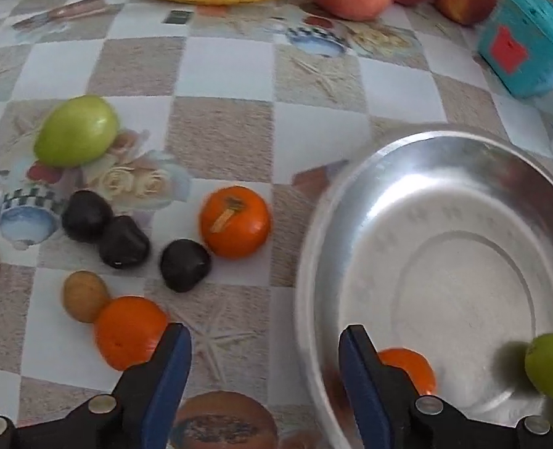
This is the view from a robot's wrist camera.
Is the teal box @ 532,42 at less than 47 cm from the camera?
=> Yep
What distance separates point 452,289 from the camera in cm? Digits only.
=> 21.2
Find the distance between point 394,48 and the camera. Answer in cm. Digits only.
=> 29.3
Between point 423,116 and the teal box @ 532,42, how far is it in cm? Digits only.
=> 14.2
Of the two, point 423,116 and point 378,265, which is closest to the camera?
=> point 378,265
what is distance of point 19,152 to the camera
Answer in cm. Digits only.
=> 21.0
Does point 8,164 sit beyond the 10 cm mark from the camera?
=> Yep
